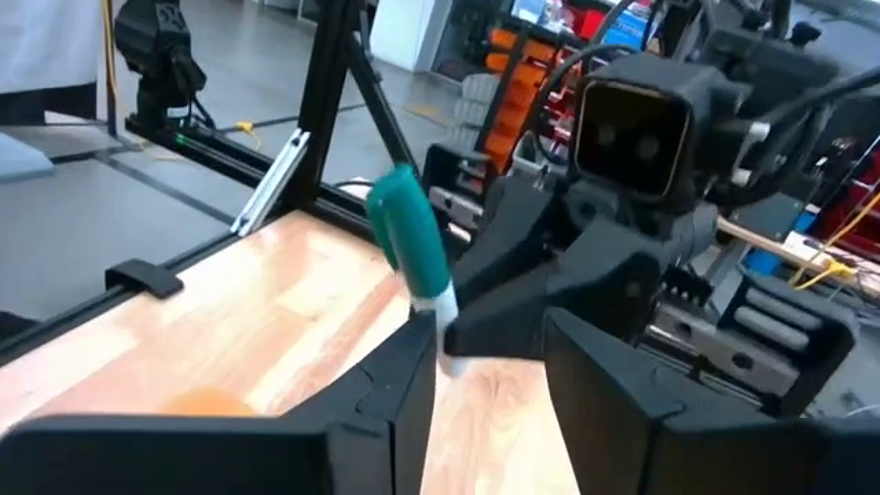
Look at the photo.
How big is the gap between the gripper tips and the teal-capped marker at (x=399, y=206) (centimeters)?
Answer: 3.5
